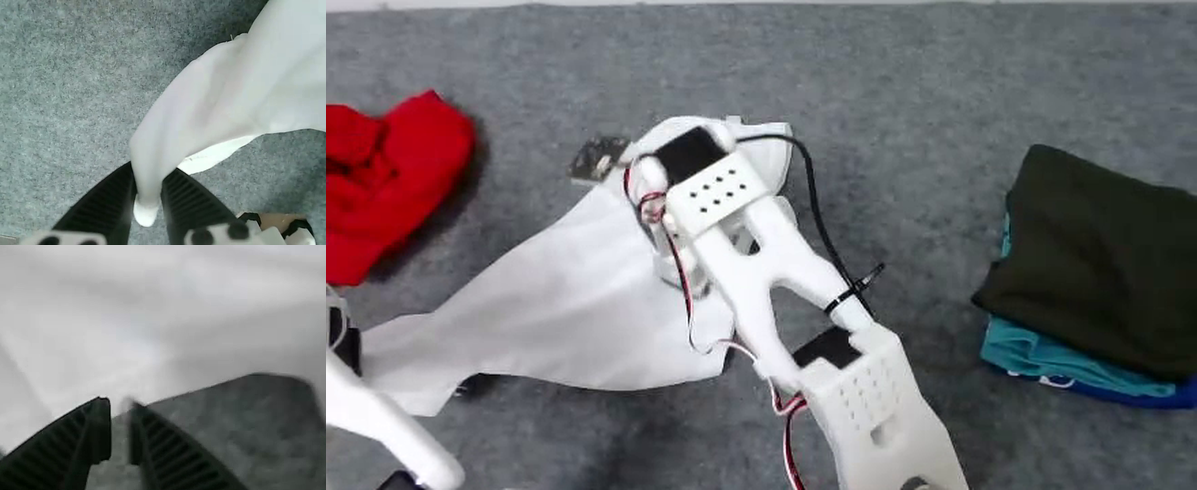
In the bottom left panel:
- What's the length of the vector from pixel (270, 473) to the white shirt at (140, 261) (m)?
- 0.115 m.
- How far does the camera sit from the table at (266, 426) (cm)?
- 18.1 cm.
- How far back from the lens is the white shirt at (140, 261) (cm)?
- 14.2 cm.
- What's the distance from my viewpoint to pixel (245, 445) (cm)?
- 18.6 cm.
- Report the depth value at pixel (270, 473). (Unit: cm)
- 19.5 cm.
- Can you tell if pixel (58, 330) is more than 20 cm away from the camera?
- No.
